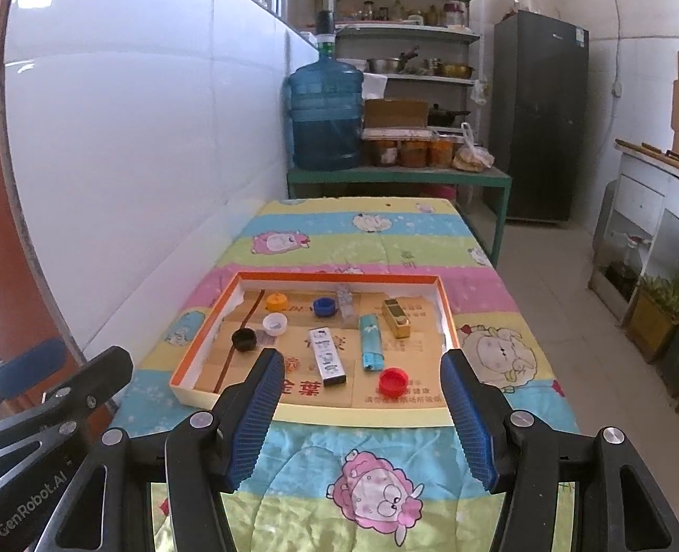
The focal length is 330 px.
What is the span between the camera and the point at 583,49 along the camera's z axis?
4.065 feet

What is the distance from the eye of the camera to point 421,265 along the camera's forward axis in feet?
1.764

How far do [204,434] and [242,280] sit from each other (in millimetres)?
427

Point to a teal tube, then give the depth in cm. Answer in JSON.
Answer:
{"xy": [371, 342], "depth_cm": 36.3}

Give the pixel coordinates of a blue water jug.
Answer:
(326, 120)

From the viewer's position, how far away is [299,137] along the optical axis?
1.098 meters

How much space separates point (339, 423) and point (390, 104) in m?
1.129

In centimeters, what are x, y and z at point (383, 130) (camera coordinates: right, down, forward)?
(15.2, -52.9, 109.4)

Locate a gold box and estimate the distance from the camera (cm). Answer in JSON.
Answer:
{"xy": [396, 318], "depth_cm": 39.0}

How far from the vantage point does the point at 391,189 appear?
1.465 metres

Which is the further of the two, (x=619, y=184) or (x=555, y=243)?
(x=555, y=243)

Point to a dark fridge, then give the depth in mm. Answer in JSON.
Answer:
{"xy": [540, 120], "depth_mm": 1599}

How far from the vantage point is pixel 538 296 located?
1.292 metres

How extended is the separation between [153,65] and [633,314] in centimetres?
166.5

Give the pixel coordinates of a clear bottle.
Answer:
(346, 302)

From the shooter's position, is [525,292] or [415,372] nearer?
[415,372]

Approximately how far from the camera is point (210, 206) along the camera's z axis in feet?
1.863

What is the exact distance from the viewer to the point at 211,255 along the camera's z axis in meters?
0.575

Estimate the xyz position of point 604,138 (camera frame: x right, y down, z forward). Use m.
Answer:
(1.756, -0.928, 1.499)

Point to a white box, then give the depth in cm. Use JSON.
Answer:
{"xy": [326, 355], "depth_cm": 35.1}

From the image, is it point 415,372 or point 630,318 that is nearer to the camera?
point 415,372

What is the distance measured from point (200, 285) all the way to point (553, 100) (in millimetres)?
2166

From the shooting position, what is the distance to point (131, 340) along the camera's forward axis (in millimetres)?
348
